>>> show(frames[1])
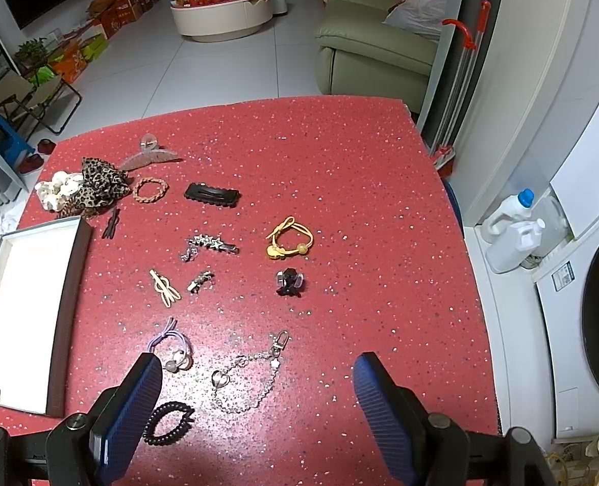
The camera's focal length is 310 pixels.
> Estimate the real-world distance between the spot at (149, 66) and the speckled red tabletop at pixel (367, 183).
The 3D distance between the spot at (149, 66) and the speckled red tabletop at pixel (367, 183) comes to 222.9 centimetres.
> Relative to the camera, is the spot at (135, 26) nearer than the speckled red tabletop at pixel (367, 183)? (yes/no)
no
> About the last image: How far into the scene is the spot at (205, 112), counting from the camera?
The distance from the camera to the spot at (205, 112) is 55.4 centimetres.
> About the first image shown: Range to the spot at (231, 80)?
The distance between the lens and the spot at (231, 80) is 164.6 centimetres.
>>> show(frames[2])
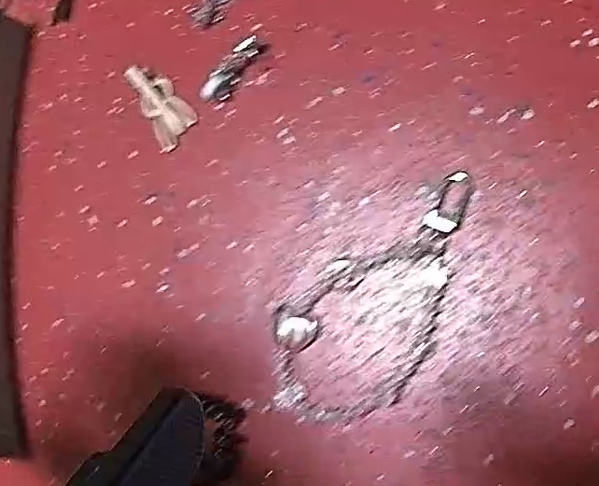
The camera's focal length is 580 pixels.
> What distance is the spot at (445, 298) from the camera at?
The estimated depth of the spot at (445, 298) from the camera is 20.4 centimetres.
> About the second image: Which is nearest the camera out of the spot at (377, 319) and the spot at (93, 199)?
Between the spot at (377, 319) and the spot at (93, 199), the lens is nearest to the spot at (377, 319).
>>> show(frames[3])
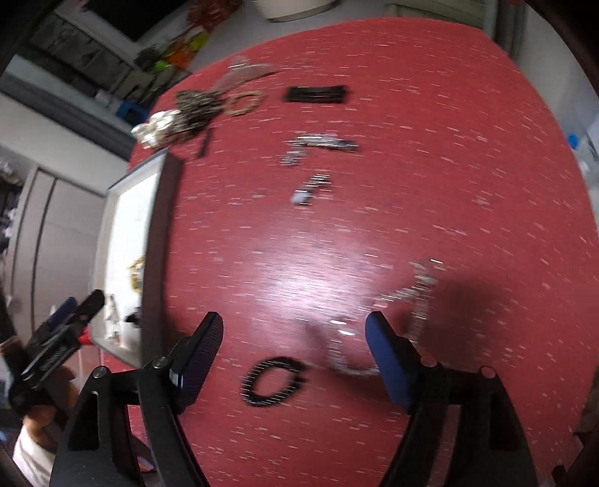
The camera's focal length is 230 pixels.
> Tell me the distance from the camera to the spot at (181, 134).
In camera coordinates, the spot at (181, 134) has a depth of 31.1 centimetres.
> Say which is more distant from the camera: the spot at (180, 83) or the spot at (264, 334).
From the camera's viewpoint, the farther of the spot at (180, 83) and the spot at (264, 334) is the spot at (180, 83).
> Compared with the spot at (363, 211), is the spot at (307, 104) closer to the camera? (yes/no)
no
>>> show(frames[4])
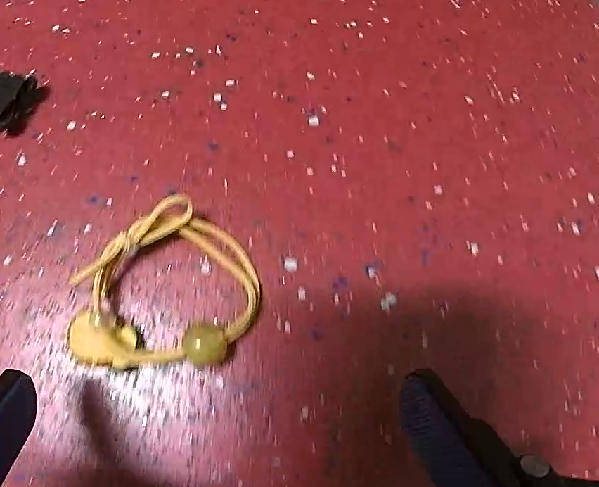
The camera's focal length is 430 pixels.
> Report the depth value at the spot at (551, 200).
The spot at (551, 200) lies at roughly 15.5 centimetres from the camera.
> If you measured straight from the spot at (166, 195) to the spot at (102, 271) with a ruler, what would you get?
The segment joining the spot at (166, 195) and the spot at (102, 271) has a length of 3.6 centimetres.
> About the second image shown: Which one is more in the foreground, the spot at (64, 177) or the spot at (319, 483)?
Between the spot at (319, 483) and the spot at (64, 177), the nearer to the camera turns out to be the spot at (319, 483).
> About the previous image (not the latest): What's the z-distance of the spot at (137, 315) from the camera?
Along the camera's viewing axis, the spot at (137, 315) is 23.5 centimetres out.
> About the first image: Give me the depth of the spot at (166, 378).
The estimated depth of the spot at (166, 378) from the camera is 30.3 centimetres.
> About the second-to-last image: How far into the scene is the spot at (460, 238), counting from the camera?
The z-distance from the camera to the spot at (460, 238) is 14.8 centimetres.
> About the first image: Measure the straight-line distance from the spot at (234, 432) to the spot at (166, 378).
The Euclidean distance from the spot at (234, 432) to the spot at (166, 378) measures 9.8 centimetres.
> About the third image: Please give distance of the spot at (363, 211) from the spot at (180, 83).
Going straight from the spot at (363, 211) to the spot at (180, 83) covers 54.4 centimetres.
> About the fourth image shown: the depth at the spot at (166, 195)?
The distance from the camera to the spot at (166, 195) is 14.2 centimetres.
